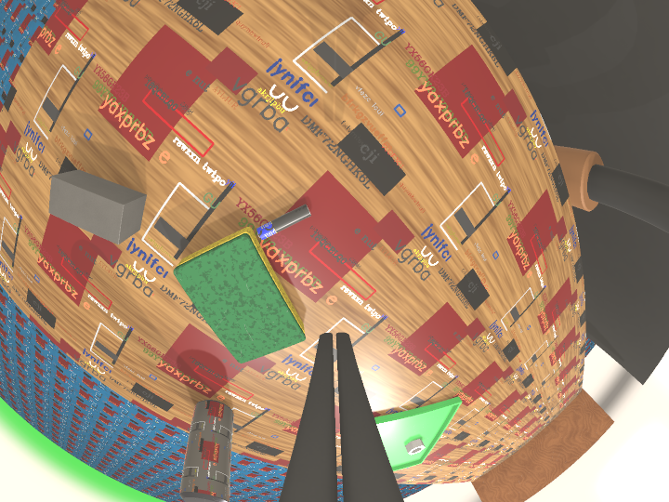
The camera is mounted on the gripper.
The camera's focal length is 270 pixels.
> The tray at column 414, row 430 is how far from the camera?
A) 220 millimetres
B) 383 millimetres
B
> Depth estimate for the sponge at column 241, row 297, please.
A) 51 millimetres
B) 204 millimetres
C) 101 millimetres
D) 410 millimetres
B
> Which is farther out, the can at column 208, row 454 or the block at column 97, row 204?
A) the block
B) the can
B
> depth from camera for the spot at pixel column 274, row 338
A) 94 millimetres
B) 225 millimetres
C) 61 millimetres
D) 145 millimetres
B
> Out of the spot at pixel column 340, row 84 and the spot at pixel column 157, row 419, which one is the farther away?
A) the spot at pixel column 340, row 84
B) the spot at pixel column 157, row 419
B
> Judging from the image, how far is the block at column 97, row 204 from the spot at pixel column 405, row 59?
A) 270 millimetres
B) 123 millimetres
A
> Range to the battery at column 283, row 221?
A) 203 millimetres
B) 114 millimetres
A
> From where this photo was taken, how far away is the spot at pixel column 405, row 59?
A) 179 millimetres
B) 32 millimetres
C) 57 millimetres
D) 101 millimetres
A
